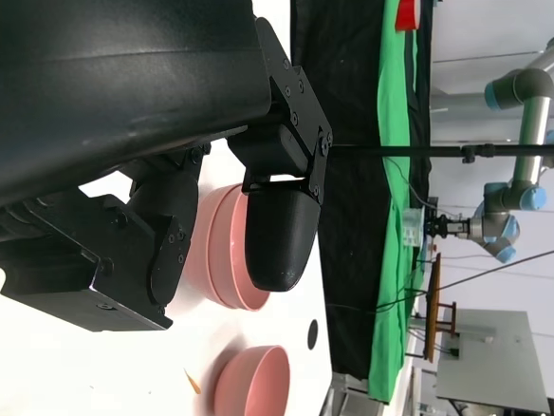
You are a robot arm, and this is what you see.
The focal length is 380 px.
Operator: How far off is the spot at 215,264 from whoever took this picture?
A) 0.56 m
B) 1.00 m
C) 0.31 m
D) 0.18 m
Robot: C) 0.31 m
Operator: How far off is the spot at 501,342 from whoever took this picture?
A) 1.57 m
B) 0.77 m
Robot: A) 1.57 m
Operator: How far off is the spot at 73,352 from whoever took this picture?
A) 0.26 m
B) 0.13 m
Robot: A) 0.26 m
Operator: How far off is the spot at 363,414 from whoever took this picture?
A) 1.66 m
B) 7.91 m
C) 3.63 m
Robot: C) 3.63 m
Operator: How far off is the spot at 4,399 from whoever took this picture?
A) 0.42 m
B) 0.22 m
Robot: B) 0.22 m
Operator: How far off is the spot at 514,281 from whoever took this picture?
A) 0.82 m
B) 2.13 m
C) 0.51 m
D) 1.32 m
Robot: B) 2.13 m
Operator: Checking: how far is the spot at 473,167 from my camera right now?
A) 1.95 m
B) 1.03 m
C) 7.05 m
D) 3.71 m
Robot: A) 1.95 m
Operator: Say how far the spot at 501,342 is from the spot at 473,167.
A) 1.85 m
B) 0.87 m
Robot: B) 0.87 m
